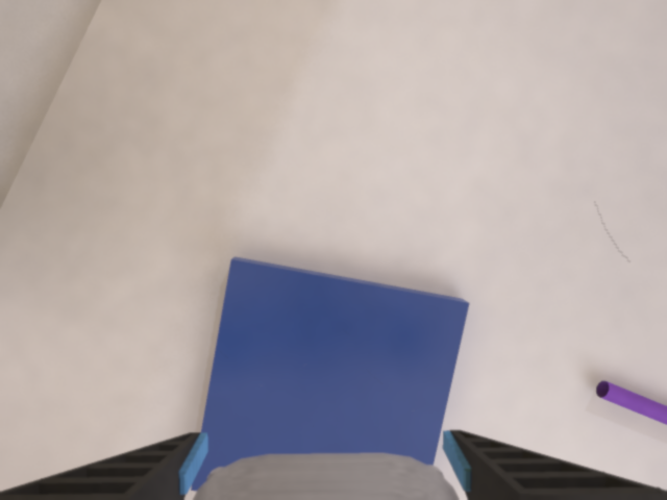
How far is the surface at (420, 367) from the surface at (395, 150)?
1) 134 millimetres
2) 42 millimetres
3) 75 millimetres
3)
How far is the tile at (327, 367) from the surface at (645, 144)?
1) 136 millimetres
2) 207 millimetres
1)
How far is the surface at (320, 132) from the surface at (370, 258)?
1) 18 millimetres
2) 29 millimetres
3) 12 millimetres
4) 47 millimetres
4)
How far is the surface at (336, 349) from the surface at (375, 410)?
26 millimetres
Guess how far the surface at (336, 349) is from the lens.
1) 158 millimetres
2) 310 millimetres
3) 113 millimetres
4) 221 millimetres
1)
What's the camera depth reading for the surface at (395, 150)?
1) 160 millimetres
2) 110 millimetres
1)
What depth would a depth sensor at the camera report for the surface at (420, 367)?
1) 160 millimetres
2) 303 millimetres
1)
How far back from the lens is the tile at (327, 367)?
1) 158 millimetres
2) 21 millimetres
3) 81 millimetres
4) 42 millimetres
1)
